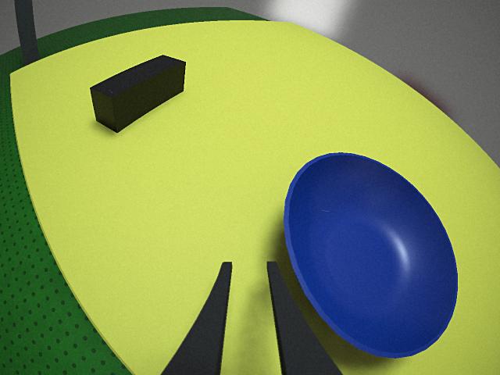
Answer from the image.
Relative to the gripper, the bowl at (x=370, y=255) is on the right.
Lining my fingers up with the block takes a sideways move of 10.5 centimetres left.
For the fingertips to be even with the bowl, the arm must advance 4.2 centimetres.
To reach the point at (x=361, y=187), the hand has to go right.
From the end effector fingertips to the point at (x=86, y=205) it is 12.5 centimetres.
